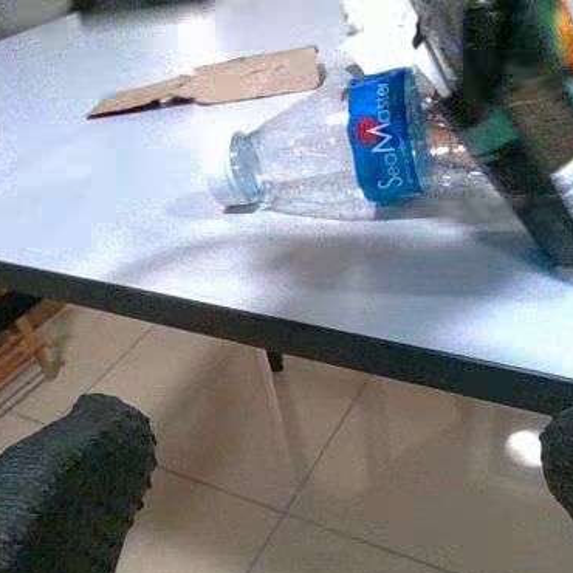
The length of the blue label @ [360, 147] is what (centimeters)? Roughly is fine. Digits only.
5
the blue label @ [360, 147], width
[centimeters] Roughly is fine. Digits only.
3
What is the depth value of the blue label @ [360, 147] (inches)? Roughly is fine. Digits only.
9
